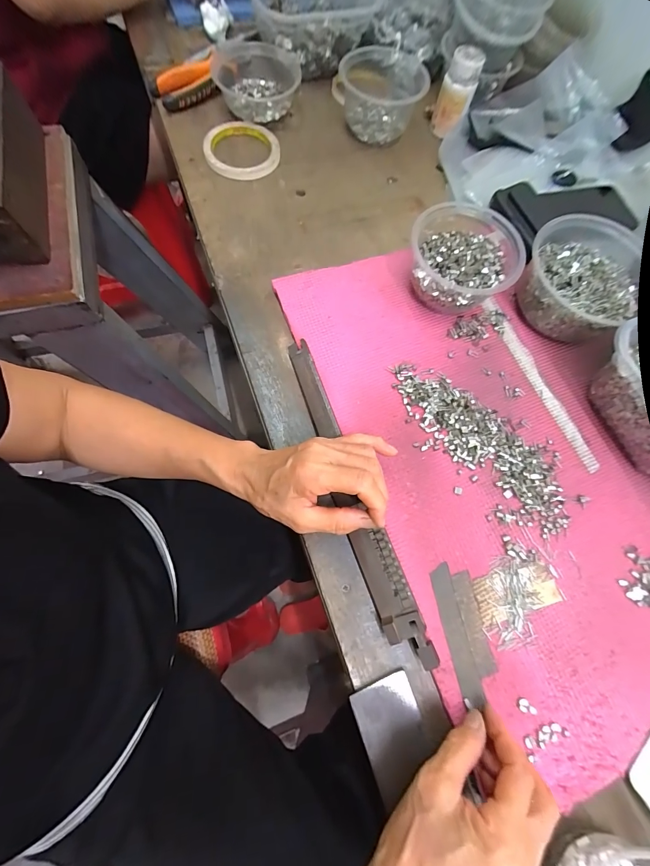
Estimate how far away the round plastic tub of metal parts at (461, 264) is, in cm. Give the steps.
Edge pixels: (412, 258), (526, 258)
Real span ≈ 12.5 cm
Span in the image = 526 - 412 = 114 px
Focal length ≈ 350 px
Depth = focal length * real span / span in the image = 350 * 12.5 / 114 = 38.4 cm
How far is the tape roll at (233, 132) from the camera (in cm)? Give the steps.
Edge pixels: (203, 151), (280, 151)
Real span ≈ 10.4 cm
Span in the image = 280 - 203 = 77 px
Depth = focal length * real span / span in the image = 350 * 10.4 / 77 = 47.3 cm
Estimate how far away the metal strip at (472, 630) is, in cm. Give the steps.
Edge pixels: (458, 572), (489, 676)
Real span ≈ 9.2 cm
Span in the image = sqrt((489 - 458)^2 + (676 - 572)^2) = 109 px
Depth = focal length * real span / span in the image = 350 * 9.2 / 109 = 29.5 cm
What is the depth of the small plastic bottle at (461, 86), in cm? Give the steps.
Edge pixels: (474, 46), (438, 138)
Real span ≈ 13.4 cm
Span in the image = sqrt((474 - 438)^2 + (138 - 46)^2) = 99 px
Depth = focal length * real span / span in the image = 350 * 13.4 / 99 = 47.4 cm
